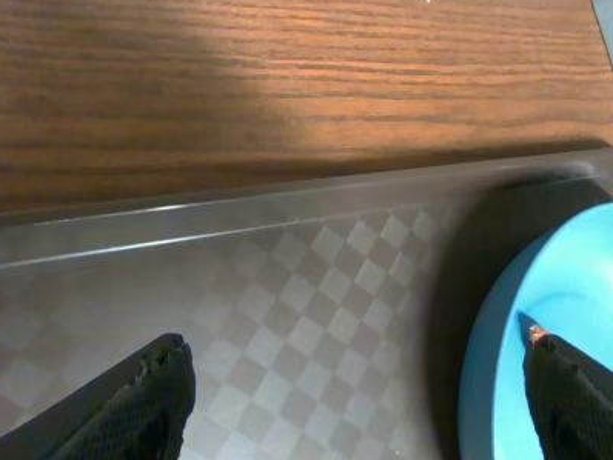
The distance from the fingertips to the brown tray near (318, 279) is 12.0 cm.
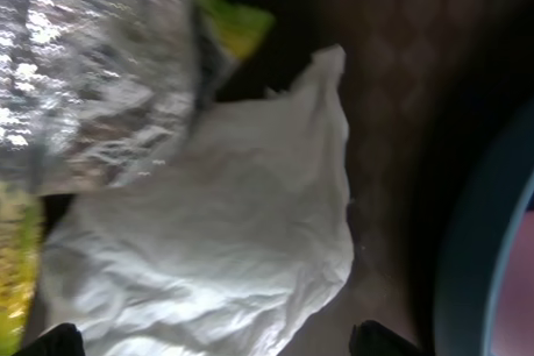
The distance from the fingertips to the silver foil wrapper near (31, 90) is 8.5 cm.
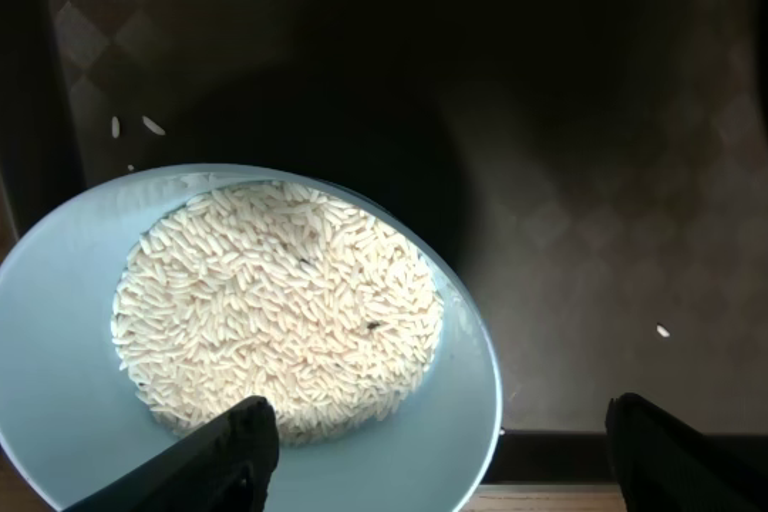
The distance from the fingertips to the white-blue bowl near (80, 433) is 10.0 cm.
